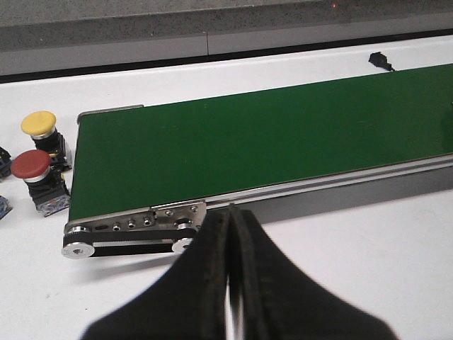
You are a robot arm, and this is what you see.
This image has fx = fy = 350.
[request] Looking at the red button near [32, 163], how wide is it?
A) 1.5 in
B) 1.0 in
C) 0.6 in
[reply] A
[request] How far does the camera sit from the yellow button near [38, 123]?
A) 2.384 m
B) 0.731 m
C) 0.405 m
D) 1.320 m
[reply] C
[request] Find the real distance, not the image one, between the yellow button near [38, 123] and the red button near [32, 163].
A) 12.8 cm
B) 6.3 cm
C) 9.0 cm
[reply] B
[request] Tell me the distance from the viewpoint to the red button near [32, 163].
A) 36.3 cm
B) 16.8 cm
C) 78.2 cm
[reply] A
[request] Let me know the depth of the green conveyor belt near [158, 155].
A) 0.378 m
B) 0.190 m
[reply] A
